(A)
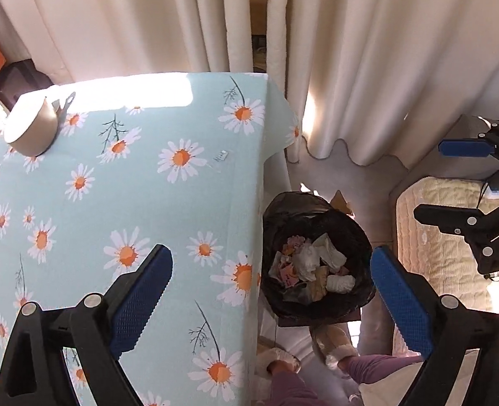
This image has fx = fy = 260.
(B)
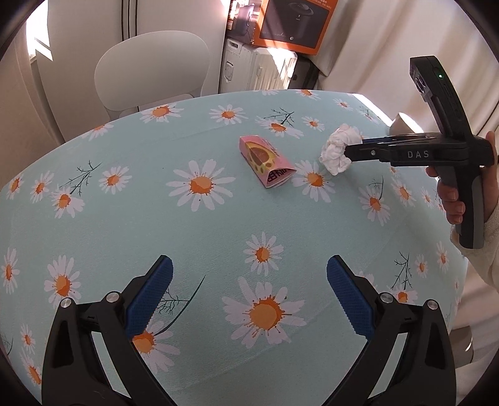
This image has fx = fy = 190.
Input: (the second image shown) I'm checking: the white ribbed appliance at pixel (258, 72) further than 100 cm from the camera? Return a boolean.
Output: false
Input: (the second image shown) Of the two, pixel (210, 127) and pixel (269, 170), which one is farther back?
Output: pixel (210, 127)
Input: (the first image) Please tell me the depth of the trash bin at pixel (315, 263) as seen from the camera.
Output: 59.6 cm
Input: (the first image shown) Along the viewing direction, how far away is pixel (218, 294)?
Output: 24.5 cm
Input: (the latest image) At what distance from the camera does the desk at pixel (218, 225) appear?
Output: 17.1 cm
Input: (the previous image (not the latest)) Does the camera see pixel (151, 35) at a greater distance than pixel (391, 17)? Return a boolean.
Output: true
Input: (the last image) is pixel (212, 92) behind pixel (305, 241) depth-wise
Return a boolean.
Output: true
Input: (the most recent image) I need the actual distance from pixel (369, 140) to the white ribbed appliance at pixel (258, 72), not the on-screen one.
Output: 77.1 cm
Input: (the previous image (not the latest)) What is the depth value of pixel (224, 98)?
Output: 33.4 cm
